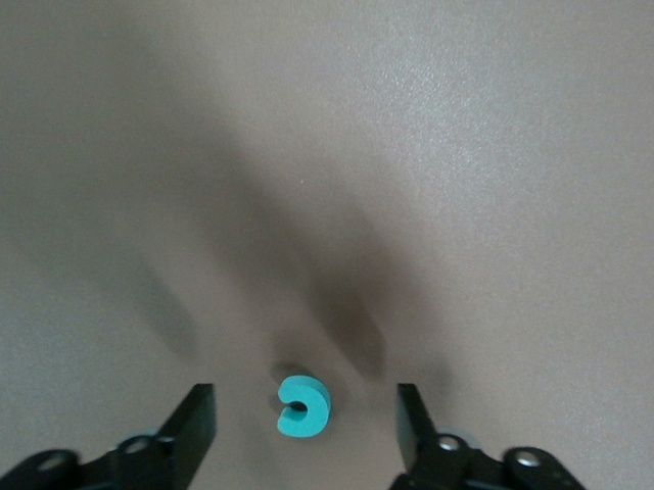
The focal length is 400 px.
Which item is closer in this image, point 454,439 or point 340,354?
point 454,439

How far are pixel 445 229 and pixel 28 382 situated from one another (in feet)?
0.650

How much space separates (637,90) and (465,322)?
10.3 cm

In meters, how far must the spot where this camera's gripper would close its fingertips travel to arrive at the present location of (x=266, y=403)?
0.020

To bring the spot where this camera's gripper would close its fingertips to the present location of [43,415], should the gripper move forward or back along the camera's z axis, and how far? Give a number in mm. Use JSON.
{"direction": "forward", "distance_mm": 19}

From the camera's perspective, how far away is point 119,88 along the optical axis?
0.504ft

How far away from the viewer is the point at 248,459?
0.178 m

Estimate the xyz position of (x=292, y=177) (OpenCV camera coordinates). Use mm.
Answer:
(-15, -28, 154)

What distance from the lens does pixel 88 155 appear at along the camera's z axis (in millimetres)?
160

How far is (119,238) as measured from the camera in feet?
0.540

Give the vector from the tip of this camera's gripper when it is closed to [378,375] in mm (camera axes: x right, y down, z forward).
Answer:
(31, -10, 1)

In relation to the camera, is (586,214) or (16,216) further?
(16,216)

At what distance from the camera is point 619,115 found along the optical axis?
0.140m

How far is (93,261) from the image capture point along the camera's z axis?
0.549 feet

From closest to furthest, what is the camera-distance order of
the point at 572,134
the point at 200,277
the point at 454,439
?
1. the point at 454,439
2. the point at 572,134
3. the point at 200,277

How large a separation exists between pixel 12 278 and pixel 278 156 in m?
0.130

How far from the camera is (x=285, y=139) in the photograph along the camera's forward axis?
15.2 centimetres

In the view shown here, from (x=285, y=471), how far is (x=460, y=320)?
103 millimetres

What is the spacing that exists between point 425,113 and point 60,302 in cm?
17.2

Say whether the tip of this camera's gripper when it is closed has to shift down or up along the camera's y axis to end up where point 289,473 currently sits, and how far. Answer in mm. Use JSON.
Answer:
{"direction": "down", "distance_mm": 38}

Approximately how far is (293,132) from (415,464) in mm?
117

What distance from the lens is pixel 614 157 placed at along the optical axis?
143mm

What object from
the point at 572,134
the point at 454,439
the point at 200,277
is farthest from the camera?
the point at 200,277

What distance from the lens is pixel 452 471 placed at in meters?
0.098

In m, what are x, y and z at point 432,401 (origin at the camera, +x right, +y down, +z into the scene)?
(0.043, 0.064, 0.165)

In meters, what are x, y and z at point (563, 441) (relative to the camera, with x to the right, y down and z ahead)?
(0.097, 0.080, 0.163)
